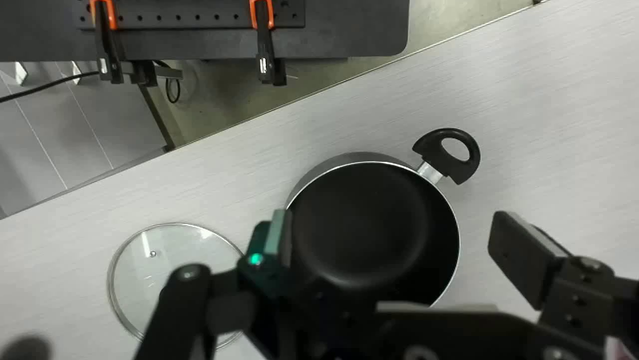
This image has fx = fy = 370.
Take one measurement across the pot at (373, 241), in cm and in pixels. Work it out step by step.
Physical span ≈ 22.6 cm
Edges: (292, 190), (457, 226)
Apparent span = sqrt((457 - 292)^2 + (226 - 190)^2) = 169 px
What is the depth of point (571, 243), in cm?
60.6
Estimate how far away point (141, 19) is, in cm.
50.3
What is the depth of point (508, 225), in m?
0.145
